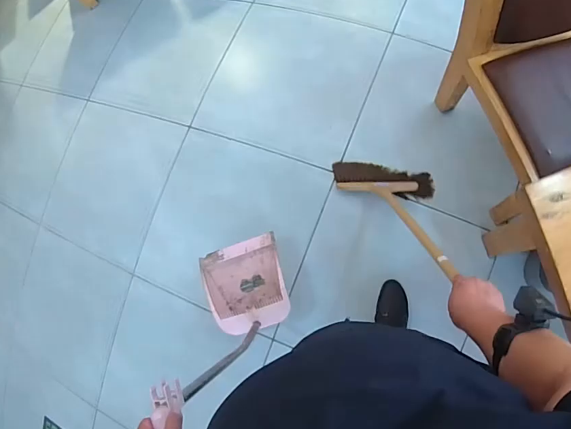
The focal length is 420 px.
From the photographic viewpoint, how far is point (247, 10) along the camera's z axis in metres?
1.624

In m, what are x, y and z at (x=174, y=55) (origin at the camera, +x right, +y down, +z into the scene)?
(-0.486, -0.693, 1.678)

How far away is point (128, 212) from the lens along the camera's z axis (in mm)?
1590

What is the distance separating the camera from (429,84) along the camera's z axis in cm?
142.2

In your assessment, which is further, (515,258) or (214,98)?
(214,98)

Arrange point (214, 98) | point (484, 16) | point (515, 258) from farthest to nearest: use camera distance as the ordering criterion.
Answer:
point (214, 98)
point (515, 258)
point (484, 16)

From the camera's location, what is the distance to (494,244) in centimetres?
122.7

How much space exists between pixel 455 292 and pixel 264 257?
30.42 inches

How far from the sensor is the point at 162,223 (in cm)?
154.7

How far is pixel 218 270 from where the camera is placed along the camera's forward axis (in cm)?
130.5

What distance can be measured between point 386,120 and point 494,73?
21.42 inches

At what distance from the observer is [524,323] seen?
1.413 ft

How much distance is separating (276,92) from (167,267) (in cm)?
76.8

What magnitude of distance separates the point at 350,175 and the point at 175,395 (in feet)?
3.313

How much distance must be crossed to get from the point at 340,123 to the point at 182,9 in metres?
0.952

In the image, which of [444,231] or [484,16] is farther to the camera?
[444,231]

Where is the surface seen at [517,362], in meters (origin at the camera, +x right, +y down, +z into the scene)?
(0.251, 0.157, 0.382)

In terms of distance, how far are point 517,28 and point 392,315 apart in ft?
3.096

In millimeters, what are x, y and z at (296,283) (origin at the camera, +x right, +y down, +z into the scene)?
(37, 233, 1408)

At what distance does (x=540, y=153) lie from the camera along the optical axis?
0.847 meters

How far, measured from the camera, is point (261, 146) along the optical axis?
150.4 centimetres

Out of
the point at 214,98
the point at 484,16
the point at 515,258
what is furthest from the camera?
the point at 214,98
